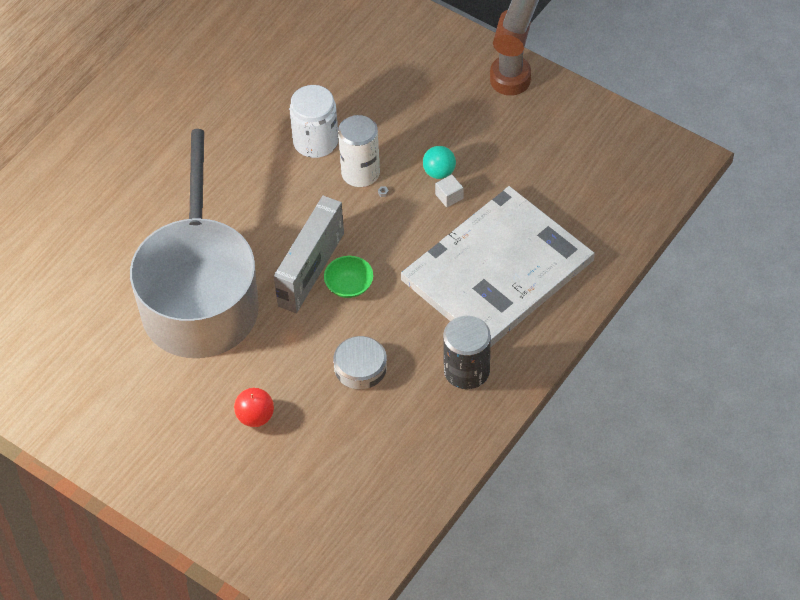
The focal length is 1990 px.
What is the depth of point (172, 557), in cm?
246.8
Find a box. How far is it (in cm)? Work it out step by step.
Pixel: (309, 254)
Edge pixels: (278, 306), (340, 202)
Apparent size = sqrt((340 - 278)^2 + (306 - 202)^2) = 121 px
Physical size ≈ 19.9 cm
Distance from the camera = focal length * physical size / apparent size = 1990 * 19.9 / 121 = 327.3 cm
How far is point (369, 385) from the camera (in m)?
3.180
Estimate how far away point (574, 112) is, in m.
3.501
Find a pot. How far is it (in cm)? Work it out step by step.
Pixel: (195, 279)
Edge pixels: (131, 263), (237, 233)
Apparent size = sqrt((237 - 131)^2 + (263 - 233)^2) = 110 px
Physical size ≈ 17.7 cm
Distance from the camera = focal length * physical size / apparent size = 1990 * 17.7 / 110 = 320.2 cm
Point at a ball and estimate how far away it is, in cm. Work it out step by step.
Pixel: (439, 162)
Edge pixels: (423, 162), (455, 162)
Apparent size = 455 - 423 = 32 px
Physical size ≈ 5.4 cm
Distance from the camera = focal length * physical size / apparent size = 1990 * 5.4 / 32 = 335.8 cm
